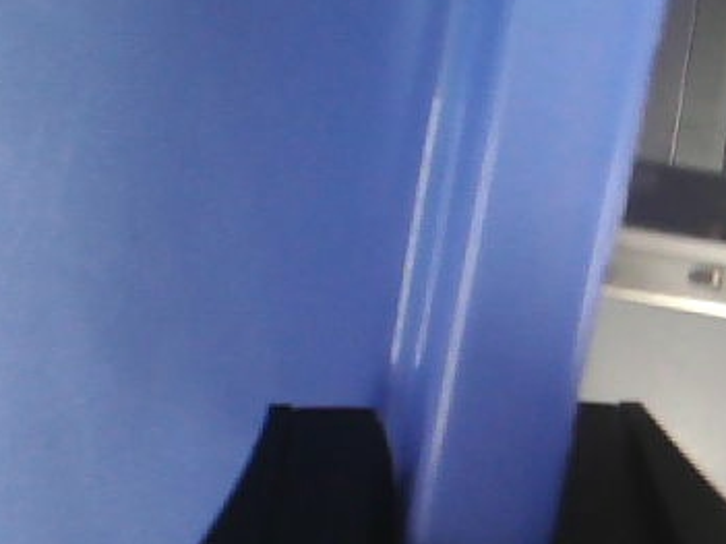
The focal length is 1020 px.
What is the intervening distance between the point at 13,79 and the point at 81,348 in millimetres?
41

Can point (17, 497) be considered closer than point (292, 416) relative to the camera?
No

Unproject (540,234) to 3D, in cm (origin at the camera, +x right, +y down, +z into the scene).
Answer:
(1.6, -0.3, 9.4)

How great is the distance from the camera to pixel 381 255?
6.11 inches

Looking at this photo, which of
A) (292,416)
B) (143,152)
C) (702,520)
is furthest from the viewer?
(143,152)

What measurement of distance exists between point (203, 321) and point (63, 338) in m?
0.02

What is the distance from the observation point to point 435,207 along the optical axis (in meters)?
0.15

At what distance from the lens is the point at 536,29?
9.0 centimetres

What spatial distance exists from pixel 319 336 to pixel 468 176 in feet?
0.21

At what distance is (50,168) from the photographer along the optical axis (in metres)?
0.15

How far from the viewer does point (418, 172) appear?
0.15 metres

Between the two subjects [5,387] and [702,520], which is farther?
[5,387]

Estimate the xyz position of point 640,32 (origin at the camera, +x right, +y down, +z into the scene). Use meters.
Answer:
(0.025, -0.022, 0.090)

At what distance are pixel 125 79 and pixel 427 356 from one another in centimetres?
7.1

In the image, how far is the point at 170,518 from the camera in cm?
16.2

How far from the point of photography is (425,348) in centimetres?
10.4

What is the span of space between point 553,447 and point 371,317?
0.218 ft

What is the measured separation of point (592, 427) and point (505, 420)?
13mm

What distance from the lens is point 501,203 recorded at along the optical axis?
0.305 ft

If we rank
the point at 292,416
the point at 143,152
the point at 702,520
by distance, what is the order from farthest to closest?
1. the point at 143,152
2. the point at 292,416
3. the point at 702,520

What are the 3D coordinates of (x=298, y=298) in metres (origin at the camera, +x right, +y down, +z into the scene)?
(-0.009, 0.004, 0.153)

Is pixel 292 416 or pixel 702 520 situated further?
pixel 292 416

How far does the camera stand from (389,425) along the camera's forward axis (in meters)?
0.11
